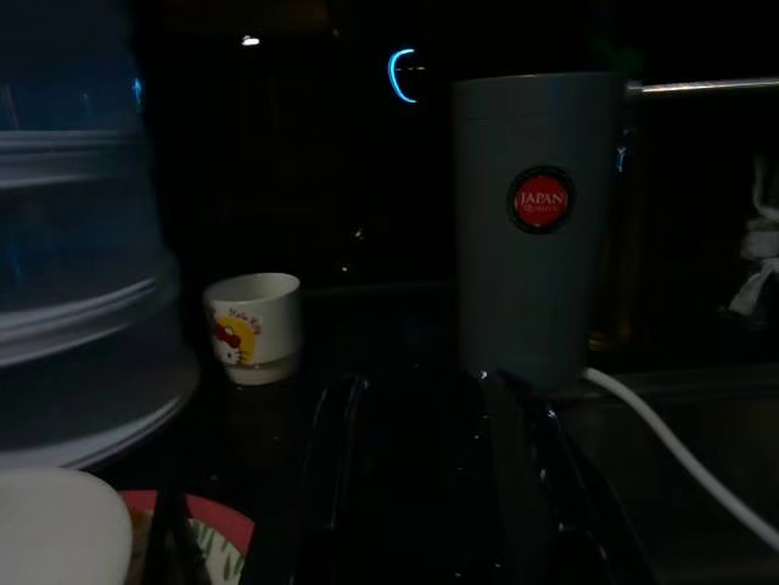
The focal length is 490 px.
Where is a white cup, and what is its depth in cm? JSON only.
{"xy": [252, 310], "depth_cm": 40.8}
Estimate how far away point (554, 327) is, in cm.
39.0
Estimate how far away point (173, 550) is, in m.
0.234
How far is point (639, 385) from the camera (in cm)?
45.5
